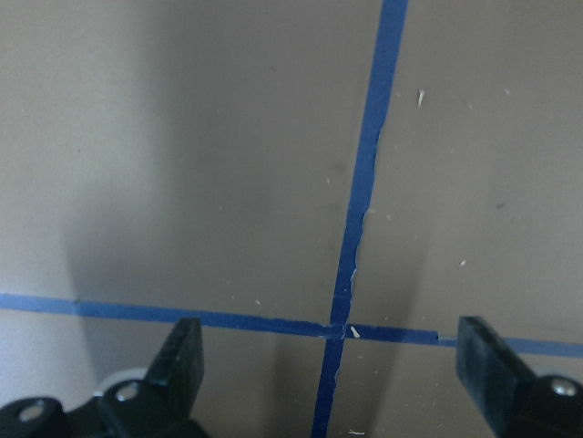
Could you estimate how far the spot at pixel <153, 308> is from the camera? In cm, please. Approximately 22.9 cm
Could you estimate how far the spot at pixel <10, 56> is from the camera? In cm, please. Approximately 17.8 cm
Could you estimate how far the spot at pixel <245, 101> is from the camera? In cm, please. Approximately 18.3 cm
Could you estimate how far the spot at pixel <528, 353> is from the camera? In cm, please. Approximately 23.6 cm
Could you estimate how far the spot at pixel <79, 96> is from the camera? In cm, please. Approximately 18.4 cm
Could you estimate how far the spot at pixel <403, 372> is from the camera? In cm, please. Approximately 24.3 cm
